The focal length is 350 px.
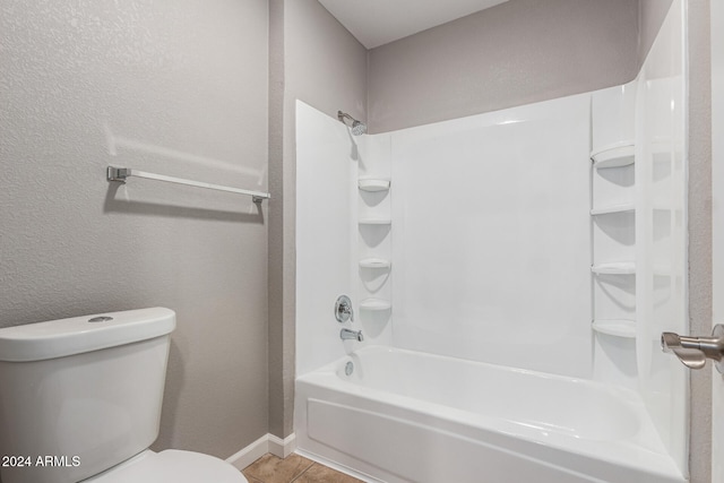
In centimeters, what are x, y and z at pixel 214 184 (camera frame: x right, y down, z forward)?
(-63, -24, 150)

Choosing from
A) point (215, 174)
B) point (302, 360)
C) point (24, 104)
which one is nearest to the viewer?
point (24, 104)

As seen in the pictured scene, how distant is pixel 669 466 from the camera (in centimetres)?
108

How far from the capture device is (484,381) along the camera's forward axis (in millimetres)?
1985

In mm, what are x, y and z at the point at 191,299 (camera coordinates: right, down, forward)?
(-710, 240, 1456)

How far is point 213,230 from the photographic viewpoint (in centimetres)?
155

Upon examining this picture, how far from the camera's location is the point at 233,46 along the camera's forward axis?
5.41 feet

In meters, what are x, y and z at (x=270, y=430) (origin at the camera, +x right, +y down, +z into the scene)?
(-0.47, 0.98, 1.81)

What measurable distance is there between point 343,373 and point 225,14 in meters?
1.92

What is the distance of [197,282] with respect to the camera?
58.3 inches

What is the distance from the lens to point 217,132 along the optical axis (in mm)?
1575

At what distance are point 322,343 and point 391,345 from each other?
1.84 feet

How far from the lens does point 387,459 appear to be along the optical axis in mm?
1535

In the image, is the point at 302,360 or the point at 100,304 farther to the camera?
the point at 302,360

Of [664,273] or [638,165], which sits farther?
[638,165]

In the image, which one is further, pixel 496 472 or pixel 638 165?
pixel 638 165

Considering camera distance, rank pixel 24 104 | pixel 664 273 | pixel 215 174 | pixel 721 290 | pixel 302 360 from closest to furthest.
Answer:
1. pixel 721 290
2. pixel 24 104
3. pixel 664 273
4. pixel 215 174
5. pixel 302 360

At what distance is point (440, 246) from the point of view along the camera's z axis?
217cm

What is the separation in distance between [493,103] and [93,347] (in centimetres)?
217

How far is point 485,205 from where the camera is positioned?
2.04 m

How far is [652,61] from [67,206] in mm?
2176

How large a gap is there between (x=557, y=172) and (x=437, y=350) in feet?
4.04

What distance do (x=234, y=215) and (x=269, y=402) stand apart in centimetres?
98
